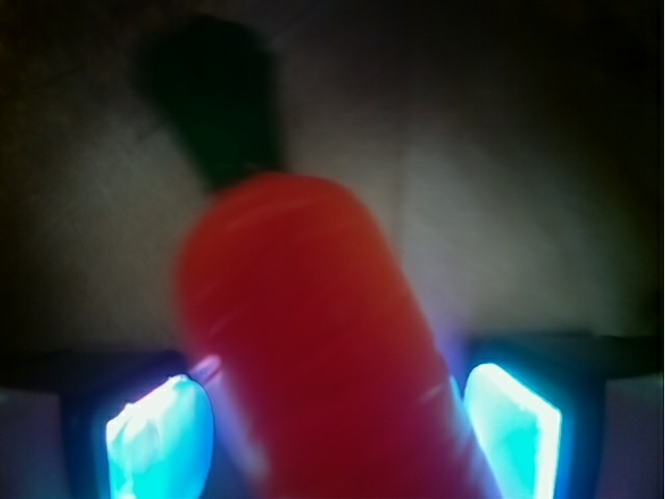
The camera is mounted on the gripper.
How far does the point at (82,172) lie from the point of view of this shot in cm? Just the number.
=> 8.9
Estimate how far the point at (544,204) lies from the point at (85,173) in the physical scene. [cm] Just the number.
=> 12.1
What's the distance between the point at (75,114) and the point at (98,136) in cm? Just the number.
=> 1.0
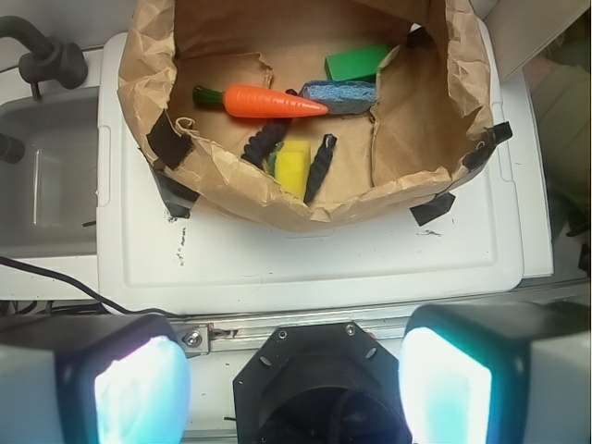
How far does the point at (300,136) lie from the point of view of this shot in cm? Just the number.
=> 29.8
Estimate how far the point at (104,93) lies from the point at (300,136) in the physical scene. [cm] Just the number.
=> 21.4
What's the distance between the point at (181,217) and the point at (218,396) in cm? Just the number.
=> 18.0
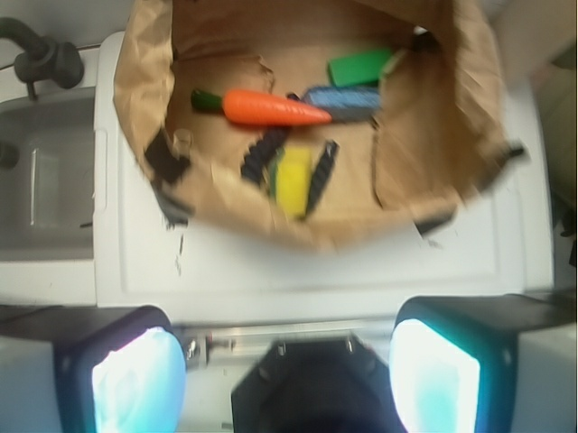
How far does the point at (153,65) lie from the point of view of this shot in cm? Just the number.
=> 18.2
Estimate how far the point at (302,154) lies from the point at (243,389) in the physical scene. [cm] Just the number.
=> 21.3
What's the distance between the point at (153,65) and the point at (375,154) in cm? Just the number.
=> 20.1
